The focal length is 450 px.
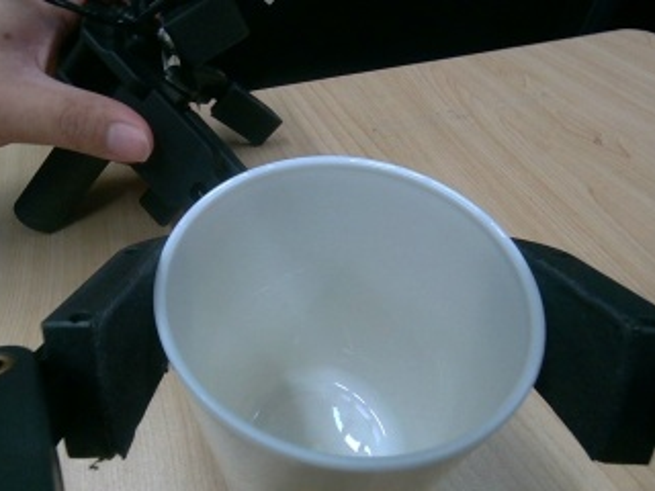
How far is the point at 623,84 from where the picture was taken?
379 millimetres

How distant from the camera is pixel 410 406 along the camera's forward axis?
12.7cm

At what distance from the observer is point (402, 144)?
0.985ft

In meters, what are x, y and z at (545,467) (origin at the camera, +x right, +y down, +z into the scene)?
(0.077, 0.079, 0.164)

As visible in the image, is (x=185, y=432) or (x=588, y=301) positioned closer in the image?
(x=588, y=301)

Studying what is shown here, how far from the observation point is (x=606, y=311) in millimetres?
72

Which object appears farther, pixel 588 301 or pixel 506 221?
pixel 506 221

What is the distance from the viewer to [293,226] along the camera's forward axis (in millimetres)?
107

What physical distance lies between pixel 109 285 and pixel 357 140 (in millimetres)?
249

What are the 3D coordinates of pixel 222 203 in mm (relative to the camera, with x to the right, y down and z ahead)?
(-22, -9, 90)

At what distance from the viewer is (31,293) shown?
0.197 m

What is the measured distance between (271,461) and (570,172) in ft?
0.949

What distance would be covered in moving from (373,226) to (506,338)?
0.127 feet

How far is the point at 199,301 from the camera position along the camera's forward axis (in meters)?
0.092

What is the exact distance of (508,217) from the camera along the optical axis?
10.11 inches

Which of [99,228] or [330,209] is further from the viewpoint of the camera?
[99,228]

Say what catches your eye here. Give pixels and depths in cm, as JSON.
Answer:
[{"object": "white cup", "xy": [351, 328], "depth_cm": 13.8}]

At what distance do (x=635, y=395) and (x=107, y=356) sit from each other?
79 mm
